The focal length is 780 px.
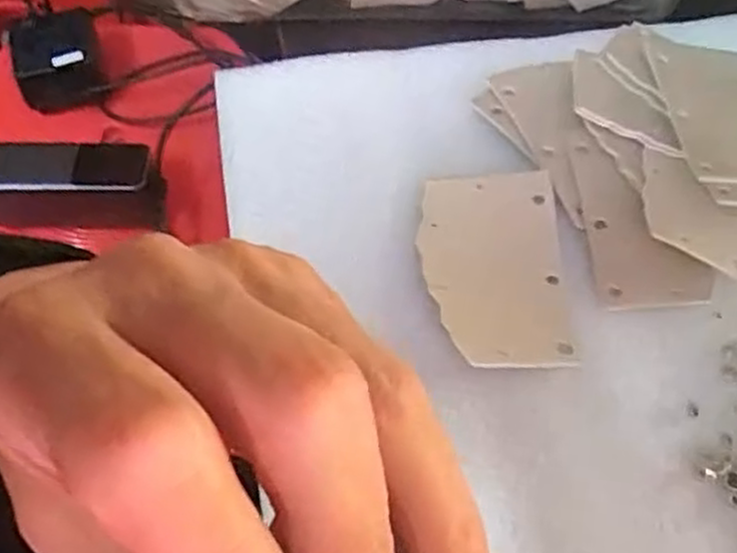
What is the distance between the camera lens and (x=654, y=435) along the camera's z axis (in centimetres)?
27.3

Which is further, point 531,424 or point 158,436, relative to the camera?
point 531,424

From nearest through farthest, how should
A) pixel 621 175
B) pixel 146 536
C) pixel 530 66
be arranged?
pixel 146 536, pixel 621 175, pixel 530 66

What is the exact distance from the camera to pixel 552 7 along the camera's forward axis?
0.392 metres

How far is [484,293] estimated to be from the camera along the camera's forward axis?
29.3 centimetres

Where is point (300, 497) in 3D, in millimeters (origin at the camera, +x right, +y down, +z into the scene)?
(-10, 33, 116)

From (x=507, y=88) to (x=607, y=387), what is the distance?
0.467ft

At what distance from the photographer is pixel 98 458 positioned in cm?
10.5

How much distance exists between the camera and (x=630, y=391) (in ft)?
0.919

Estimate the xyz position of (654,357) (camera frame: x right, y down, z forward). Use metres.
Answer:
(0.106, 0.030, 0.288)

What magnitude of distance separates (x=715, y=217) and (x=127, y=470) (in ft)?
0.888

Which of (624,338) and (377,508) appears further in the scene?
(624,338)

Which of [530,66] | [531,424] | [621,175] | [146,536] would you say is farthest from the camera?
[530,66]

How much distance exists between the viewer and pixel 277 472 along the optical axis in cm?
11.5

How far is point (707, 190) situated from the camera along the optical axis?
0.305m

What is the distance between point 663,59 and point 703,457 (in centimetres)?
17.7

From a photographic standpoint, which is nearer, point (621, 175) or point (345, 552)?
point (345, 552)

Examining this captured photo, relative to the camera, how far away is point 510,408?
0.274m

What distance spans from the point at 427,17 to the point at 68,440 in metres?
0.330

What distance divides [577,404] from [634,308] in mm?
49

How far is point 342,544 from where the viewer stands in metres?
0.120

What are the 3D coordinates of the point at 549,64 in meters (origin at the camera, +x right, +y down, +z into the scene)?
(0.083, -0.097, 0.355)

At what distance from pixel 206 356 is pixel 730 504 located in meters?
0.210
